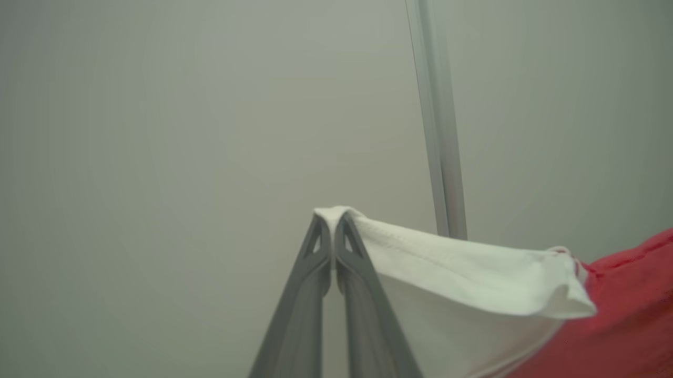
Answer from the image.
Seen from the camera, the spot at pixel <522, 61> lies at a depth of 16 inches.
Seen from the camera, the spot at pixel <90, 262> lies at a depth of 13 inches.
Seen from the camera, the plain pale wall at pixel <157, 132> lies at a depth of 13 inches.
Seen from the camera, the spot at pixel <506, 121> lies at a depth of 16 inches.
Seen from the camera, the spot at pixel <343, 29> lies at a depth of 14 inches.
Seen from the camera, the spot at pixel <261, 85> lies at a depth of 13 inches.
